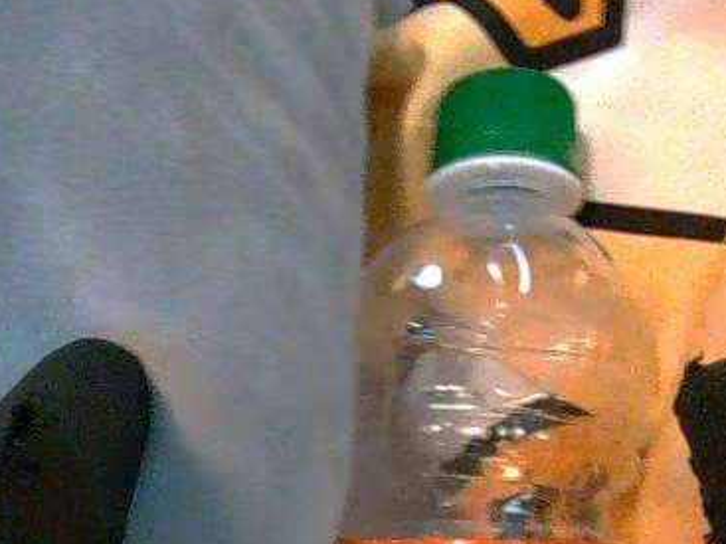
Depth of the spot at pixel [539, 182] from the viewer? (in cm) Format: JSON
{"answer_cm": 15.7}
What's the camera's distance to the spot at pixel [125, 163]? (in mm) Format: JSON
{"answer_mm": 109}
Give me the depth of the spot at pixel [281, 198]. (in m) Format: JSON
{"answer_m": 0.128}
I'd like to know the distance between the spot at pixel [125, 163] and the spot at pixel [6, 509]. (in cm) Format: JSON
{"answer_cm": 5.6}
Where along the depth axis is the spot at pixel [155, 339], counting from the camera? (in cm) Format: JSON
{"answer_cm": 10.5}
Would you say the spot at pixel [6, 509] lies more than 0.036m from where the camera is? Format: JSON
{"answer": true}
